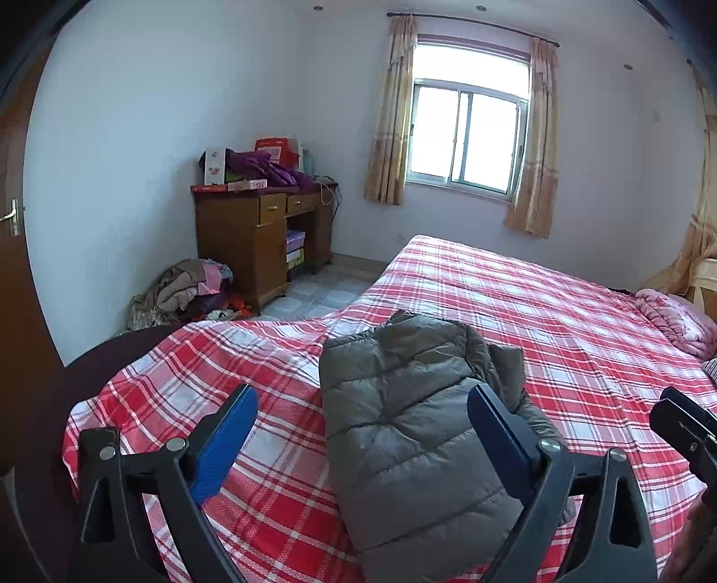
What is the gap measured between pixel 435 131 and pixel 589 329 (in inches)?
82.44

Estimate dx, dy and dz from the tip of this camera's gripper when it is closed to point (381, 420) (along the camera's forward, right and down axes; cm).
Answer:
(14.7, 2.2, 8.2)

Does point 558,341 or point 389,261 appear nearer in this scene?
point 558,341

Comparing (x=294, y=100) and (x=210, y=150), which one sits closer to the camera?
(x=210, y=150)

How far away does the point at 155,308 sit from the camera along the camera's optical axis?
126.3 cm

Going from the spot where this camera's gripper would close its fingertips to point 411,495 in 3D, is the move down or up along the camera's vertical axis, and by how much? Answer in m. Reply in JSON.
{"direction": "down", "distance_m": 0.119}

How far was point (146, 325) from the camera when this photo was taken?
1.202 m

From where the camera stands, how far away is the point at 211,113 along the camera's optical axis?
134.0cm

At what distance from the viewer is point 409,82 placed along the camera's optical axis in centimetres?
173.4

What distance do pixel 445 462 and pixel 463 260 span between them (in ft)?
3.640

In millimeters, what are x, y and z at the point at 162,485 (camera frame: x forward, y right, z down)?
(49, -54, 48)

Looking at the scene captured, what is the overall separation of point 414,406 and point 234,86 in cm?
230.2

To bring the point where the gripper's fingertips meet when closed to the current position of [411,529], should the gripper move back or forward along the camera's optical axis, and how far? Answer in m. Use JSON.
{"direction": "forward", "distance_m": 0.037}

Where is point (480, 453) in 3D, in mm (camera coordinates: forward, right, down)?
(211, 108, 130)

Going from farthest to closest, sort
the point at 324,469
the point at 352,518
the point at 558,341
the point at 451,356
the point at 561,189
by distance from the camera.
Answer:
1. the point at 561,189
2. the point at 558,341
3. the point at 451,356
4. the point at 324,469
5. the point at 352,518

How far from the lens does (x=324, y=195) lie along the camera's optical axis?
2182 millimetres

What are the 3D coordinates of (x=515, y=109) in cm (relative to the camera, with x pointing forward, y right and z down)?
(167.2, 135.2, -174.9)

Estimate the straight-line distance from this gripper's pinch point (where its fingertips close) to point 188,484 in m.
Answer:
0.090

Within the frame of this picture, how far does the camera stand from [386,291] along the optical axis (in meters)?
0.778

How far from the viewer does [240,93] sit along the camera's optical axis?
148.5 cm

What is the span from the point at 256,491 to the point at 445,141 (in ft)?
8.451

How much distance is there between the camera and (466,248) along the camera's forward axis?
1.445 metres

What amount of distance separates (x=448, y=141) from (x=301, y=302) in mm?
1844

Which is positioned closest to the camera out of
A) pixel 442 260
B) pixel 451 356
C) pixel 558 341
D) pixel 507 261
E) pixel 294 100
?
pixel 451 356

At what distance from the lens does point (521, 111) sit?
5.361ft

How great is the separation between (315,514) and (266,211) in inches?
62.88

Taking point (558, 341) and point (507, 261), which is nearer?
point (558, 341)
